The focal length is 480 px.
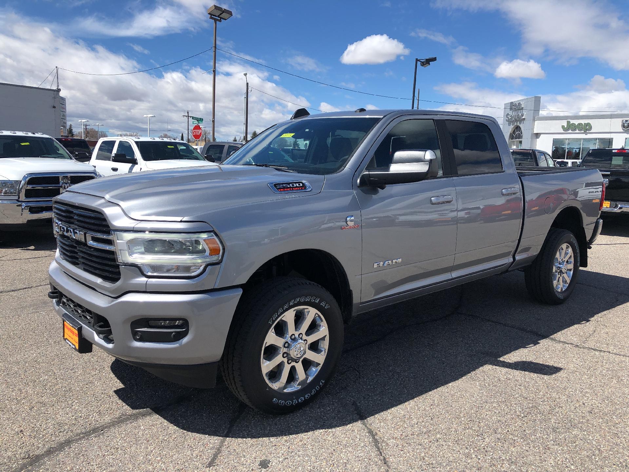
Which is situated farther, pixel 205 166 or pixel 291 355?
pixel 205 166

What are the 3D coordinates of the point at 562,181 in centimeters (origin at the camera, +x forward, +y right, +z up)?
(509, 265, 59)

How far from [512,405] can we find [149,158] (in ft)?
33.3

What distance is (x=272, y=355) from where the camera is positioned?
2.84 metres

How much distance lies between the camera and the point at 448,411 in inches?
119

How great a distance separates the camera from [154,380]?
343 centimetres

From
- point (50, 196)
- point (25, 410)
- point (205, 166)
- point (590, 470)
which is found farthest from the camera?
point (50, 196)

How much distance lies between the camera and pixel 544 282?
201 inches

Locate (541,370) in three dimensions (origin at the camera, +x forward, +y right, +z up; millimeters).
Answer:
(3633, 1733, -1028)

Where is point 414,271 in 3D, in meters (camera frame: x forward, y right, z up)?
(3.68, 0.77, -0.28)

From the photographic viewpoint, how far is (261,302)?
2699 millimetres

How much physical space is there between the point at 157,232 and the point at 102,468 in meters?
1.24

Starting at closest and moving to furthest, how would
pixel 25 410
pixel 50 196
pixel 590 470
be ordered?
1. pixel 590 470
2. pixel 25 410
3. pixel 50 196

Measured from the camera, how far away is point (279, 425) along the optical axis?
286cm

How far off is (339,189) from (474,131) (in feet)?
6.38

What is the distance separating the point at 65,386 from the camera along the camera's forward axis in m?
3.27

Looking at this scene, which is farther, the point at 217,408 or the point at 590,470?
the point at 217,408

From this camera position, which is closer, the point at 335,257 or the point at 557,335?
the point at 335,257

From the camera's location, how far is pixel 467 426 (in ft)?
9.38

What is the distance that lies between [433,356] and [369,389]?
0.83m

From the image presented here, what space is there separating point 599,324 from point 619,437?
225cm

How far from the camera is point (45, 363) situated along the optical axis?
3611 millimetres

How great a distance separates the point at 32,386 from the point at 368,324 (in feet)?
9.24
